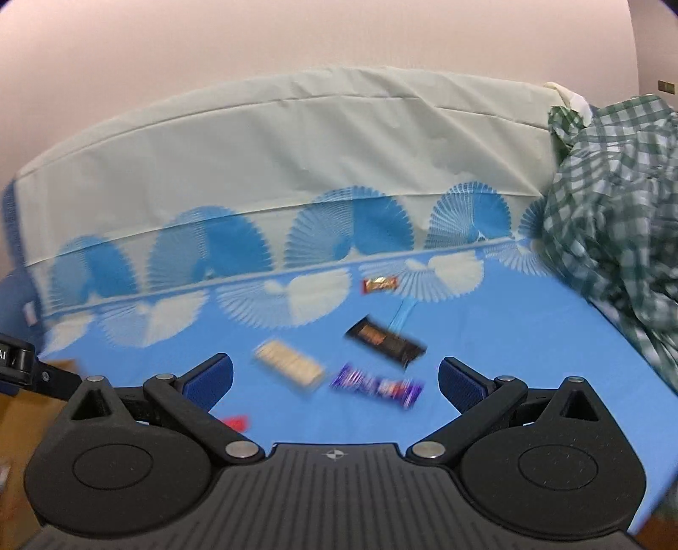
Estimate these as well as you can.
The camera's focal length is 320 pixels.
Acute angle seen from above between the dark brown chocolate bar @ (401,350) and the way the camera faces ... 44 degrees
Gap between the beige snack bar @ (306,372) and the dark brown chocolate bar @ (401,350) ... 9 centimetres
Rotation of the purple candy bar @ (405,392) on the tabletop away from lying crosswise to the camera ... 26 degrees
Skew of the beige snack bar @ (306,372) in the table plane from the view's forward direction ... 49 degrees
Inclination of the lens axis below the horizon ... 32 degrees
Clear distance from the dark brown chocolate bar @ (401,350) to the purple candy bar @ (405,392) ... 5 centimetres
